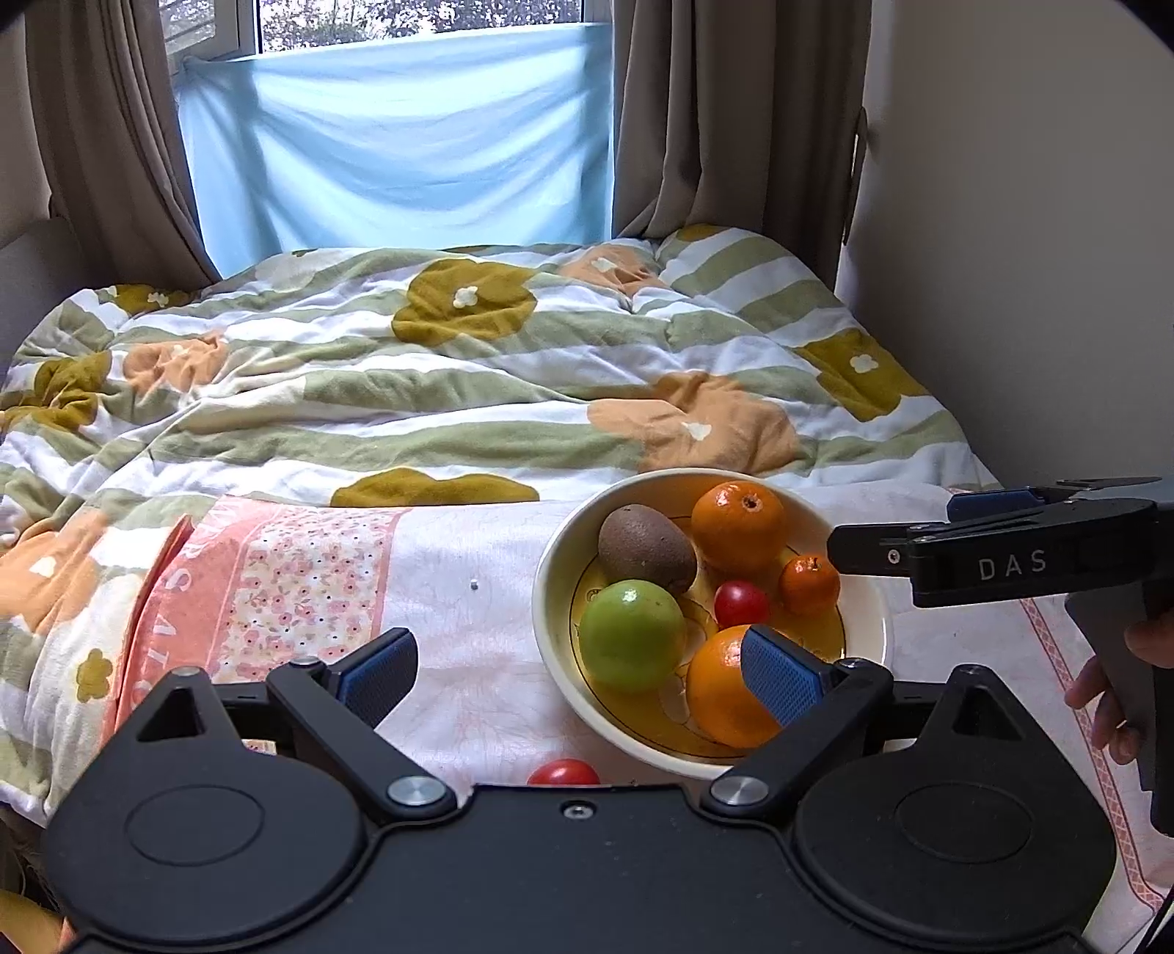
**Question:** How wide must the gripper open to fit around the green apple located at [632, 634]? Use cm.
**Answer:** 5.2 centimetres

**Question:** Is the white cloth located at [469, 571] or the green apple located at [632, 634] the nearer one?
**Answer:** the green apple

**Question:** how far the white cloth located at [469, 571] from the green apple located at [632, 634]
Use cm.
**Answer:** 12.8 centimetres

